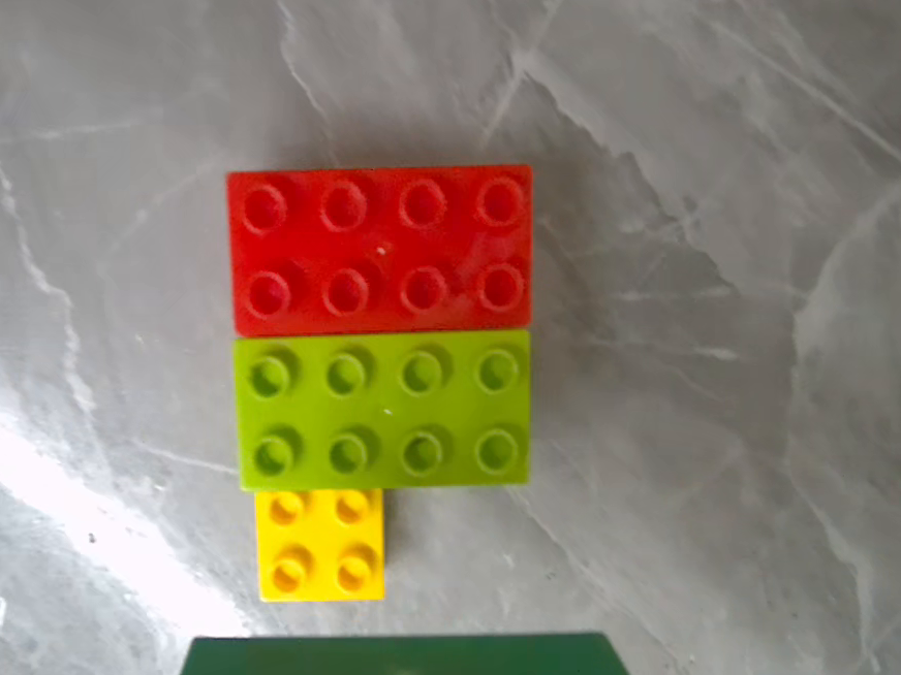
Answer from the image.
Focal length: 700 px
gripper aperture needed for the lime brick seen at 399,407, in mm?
31 mm

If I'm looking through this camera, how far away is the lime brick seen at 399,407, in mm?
150 mm

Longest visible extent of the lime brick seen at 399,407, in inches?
2.5 in

